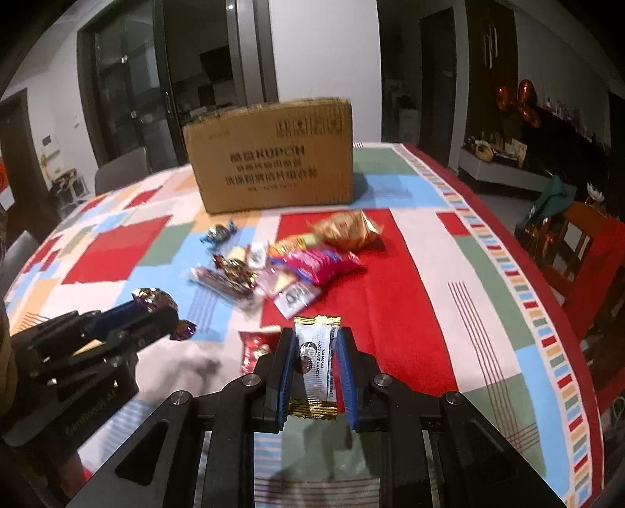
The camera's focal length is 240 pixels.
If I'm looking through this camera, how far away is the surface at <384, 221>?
0.308m

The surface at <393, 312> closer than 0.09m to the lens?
nope

